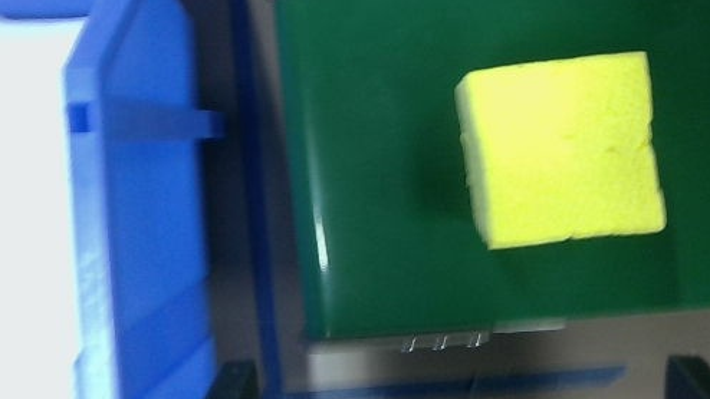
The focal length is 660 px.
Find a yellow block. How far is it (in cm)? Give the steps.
Pixel: (564, 149)
Edge pixels: (464, 163), (651, 141)
Apparent size = √((651 - 464)² + (163 - 141)²) = 188 px
Actual size ≈ 7.3 cm
Depth = focal length × actual size / apparent size = 660 × 7.3 / 188 = 25.6 cm
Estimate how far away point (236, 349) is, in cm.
35.5
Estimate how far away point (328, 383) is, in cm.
35.4
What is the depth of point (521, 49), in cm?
28.0
